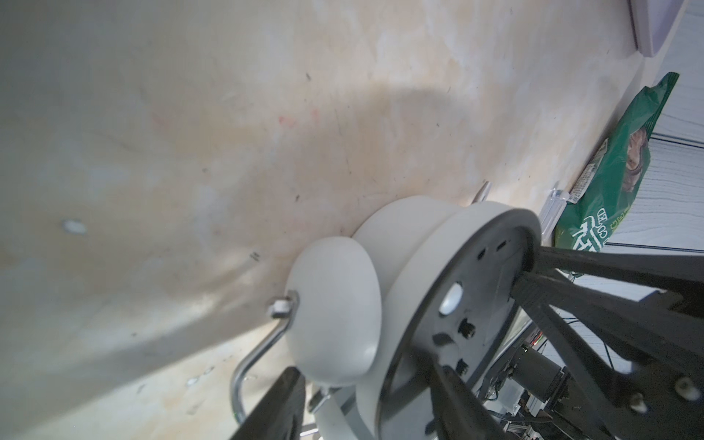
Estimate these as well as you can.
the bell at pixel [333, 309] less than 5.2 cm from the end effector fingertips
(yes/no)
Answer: yes
